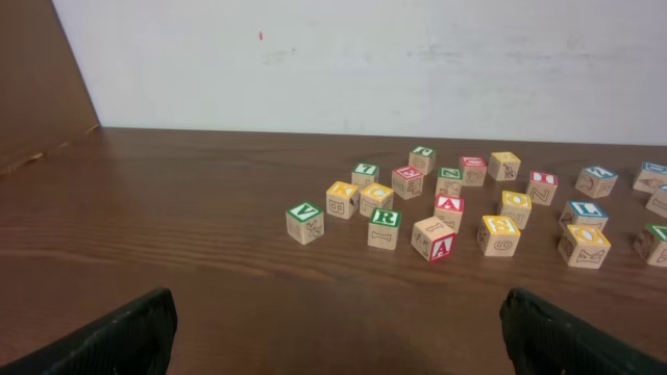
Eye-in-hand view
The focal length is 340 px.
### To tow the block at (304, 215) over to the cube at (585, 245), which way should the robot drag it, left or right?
right

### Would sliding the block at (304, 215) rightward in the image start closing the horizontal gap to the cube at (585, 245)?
yes

